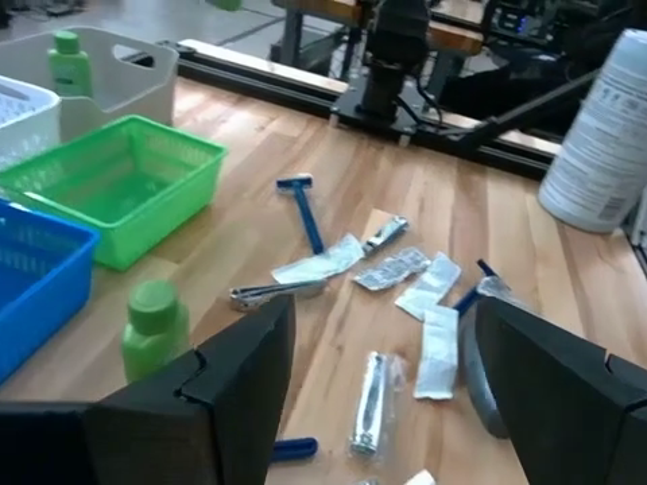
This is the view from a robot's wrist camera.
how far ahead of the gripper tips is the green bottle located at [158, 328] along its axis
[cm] Estimated 8.6 cm.
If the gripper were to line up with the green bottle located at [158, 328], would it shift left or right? Left, as far as I can tell.
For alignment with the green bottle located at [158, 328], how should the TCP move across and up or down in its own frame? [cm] It's 10.1 cm to the left and 5.2 cm down.
